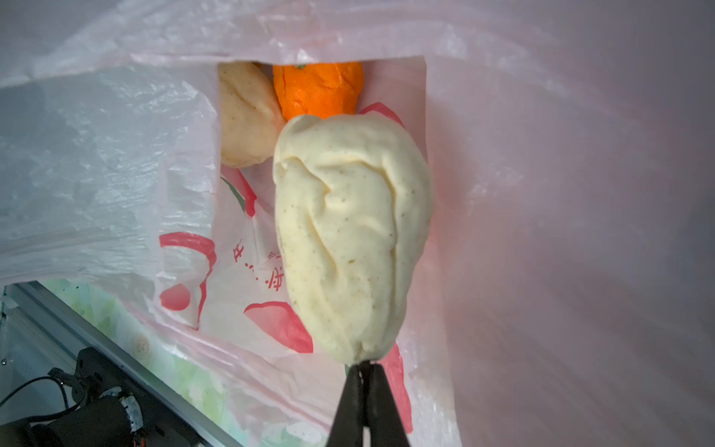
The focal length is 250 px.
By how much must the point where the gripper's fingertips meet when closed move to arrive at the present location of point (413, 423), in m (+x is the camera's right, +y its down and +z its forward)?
(0.040, 0.088, 0.102)

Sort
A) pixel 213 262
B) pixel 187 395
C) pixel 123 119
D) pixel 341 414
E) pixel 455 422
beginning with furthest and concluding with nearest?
1. pixel 187 395
2. pixel 455 422
3. pixel 213 262
4. pixel 123 119
5. pixel 341 414

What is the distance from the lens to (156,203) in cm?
12.8

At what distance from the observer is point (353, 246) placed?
79 millimetres

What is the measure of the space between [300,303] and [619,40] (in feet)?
0.747

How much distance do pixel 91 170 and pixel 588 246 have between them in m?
0.273

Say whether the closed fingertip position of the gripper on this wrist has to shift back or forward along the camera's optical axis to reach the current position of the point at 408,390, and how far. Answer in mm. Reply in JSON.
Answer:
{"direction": "forward", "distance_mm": 102}

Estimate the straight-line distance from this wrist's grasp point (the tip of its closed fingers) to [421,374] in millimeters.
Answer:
120

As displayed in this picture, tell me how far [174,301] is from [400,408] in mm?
174

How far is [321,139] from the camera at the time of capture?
8.2 centimetres

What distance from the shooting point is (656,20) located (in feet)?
0.476

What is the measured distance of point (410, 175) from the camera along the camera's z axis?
0.081 metres

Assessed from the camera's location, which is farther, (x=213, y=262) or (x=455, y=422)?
(x=455, y=422)

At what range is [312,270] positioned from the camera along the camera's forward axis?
0.083m

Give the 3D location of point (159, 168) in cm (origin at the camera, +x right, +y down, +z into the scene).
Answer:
(-10.1, -3.0, 12.4)

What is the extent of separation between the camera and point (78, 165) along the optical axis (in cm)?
11.4

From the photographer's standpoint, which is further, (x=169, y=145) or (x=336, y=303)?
(x=169, y=145)

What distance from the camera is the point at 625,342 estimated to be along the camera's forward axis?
0.503 feet

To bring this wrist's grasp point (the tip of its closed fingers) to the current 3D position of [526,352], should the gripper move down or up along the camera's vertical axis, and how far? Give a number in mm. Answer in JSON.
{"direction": "down", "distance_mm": 25}

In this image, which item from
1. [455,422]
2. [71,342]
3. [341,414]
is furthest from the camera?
[71,342]

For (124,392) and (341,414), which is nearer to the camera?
(341,414)

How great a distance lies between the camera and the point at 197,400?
0.879ft

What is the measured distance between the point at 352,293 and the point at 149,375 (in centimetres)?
34.9

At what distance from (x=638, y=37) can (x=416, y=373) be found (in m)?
0.246

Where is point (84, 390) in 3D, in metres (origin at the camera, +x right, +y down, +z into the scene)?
(-0.330, 0.173, 0.296)

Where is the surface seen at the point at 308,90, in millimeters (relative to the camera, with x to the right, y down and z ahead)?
(-36, -87, 164)

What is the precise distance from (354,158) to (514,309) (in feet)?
0.517
